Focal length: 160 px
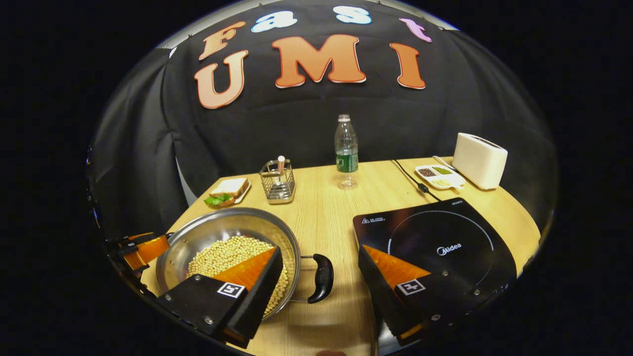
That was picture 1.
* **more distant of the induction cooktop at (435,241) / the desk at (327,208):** The desk.
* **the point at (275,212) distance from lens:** 15.1 inches.
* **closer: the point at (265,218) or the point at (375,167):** The point at (265,218).
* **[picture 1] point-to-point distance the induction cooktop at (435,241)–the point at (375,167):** 16.5 inches.
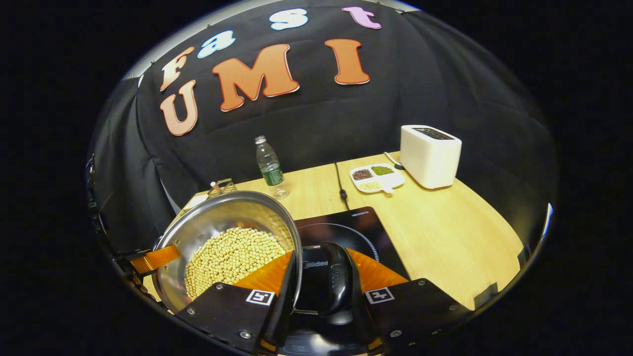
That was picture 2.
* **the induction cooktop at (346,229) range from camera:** 11.2 inches.
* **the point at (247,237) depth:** 8.9 inches.
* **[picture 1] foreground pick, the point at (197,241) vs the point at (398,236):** The point at (398,236).
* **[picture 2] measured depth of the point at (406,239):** 10.4 inches.
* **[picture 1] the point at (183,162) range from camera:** 24.8 inches.
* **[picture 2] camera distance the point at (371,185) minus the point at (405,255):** 8.3 inches.
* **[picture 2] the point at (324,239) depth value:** 10.8 inches.
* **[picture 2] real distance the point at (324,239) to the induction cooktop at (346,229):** 1.8 inches.
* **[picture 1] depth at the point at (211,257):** 9.0 inches.
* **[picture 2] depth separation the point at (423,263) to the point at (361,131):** 17.9 inches.
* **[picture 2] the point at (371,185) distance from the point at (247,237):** 14.2 inches.
